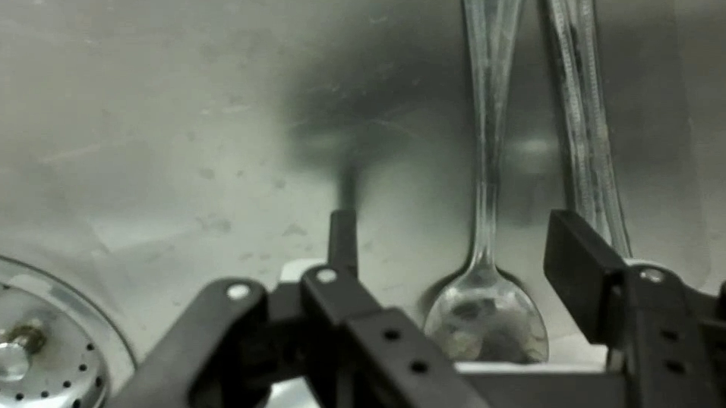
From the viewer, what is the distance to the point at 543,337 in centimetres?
20.4

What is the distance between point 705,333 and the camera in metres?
0.113

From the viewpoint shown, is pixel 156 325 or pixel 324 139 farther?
pixel 156 325

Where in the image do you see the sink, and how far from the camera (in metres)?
[162,95], 0.165 metres

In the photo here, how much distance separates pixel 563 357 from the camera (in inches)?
8.37

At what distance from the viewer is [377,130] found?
0.564ft

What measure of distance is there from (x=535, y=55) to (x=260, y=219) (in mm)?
100

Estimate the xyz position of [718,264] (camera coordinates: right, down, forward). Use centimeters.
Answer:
(12.3, 2.1, 19.7)

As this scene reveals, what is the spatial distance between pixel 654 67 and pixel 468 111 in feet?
0.184

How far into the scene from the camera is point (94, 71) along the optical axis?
16.1 cm

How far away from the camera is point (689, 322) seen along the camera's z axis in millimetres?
102

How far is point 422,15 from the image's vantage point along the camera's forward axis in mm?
158

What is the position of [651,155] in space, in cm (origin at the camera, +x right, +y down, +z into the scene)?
(9.1, -1.5, 17.8)

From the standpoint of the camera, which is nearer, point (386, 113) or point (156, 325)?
point (386, 113)

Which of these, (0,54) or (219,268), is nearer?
(0,54)

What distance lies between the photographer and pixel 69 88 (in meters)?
0.163

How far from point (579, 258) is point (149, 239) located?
0.437ft

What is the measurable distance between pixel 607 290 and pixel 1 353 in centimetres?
22.0

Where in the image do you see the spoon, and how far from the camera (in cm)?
(490, 111), 17.0 cm
